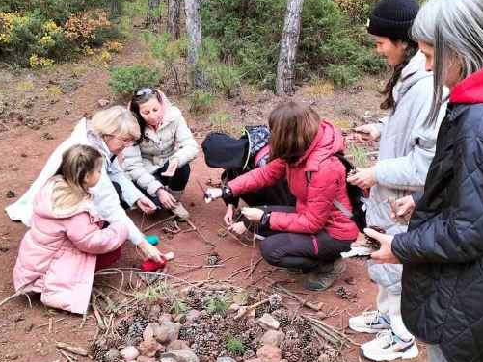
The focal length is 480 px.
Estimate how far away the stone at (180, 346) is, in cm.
316.8
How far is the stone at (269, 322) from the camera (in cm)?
344.5
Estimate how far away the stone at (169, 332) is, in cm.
327.3
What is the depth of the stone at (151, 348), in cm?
312.7
